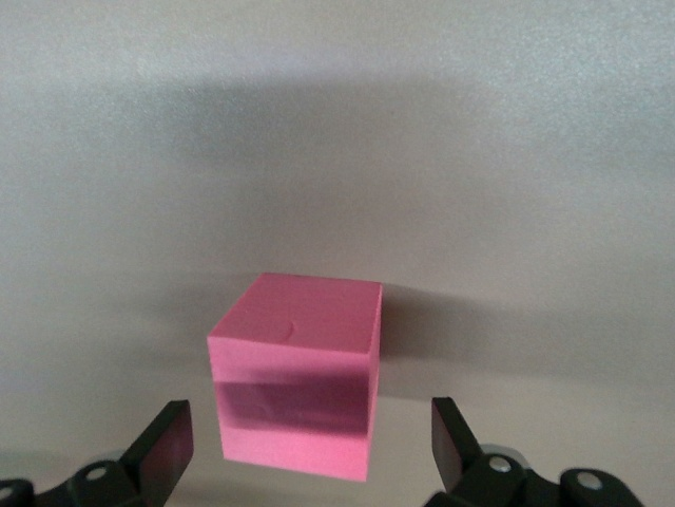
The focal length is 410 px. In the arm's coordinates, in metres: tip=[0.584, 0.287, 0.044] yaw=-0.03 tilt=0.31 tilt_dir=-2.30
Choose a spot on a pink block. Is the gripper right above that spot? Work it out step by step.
Pink block: pixel (293, 351)
Where the gripper would land: (313, 403)
Offset right in the picture ≈ -0.004 m
Offset up in the picture ≈ 0.031 m
Picture right, in the arm's axes = (cos(yaw), sin(yaw)) = (cos(-0.03), sin(-0.03)) = (1.000, -0.030)
Picture up, in the arm's axes = (-sin(yaw), cos(yaw)) = (0.030, 1.000)
Move = offset right × picture right + offset up × picture up = -0.004 × (1.000, -0.030) + 0.031 × (0.030, 1.000) = (-0.003, 0.031) m
Goal = tip + move = (0.584, 0.287) + (-0.003, 0.031) = (0.581, 0.318) m
Length of the move = √((-0.003)² + 0.031²) = 0.031 m
Lined up (within 0.02 m)? 0.031 ≥ 0.02, so no
